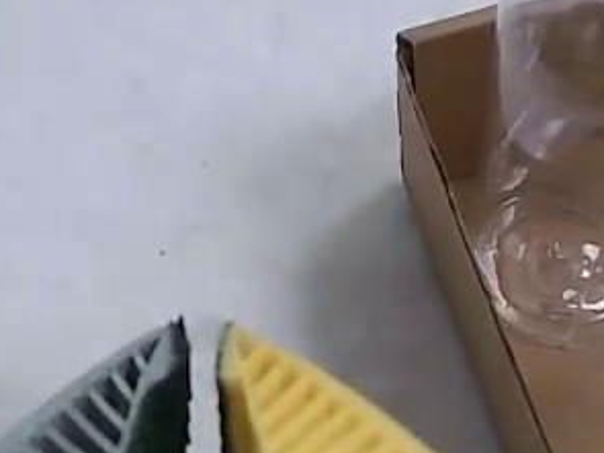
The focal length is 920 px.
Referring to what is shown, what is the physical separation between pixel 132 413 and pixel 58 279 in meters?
0.142

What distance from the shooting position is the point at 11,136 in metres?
0.272

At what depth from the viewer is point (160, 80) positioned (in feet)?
0.905

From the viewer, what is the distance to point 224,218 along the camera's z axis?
25.0 cm

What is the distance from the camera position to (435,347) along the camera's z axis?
22.8 cm

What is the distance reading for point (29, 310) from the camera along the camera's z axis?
24.3 cm

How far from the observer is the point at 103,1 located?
29.6 centimetres

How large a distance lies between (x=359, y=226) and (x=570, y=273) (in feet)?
0.177

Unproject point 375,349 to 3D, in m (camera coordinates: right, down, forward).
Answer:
(0.018, 0.030, 0.230)

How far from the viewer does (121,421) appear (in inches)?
4.32

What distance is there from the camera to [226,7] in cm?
28.9

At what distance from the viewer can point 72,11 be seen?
29.5cm

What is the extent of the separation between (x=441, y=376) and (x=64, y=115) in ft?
0.441

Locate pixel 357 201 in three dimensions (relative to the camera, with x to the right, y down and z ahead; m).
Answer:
(0.015, -0.007, 0.250)

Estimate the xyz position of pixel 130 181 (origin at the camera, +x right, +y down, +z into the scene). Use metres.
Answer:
(-0.049, -0.013, 0.259)
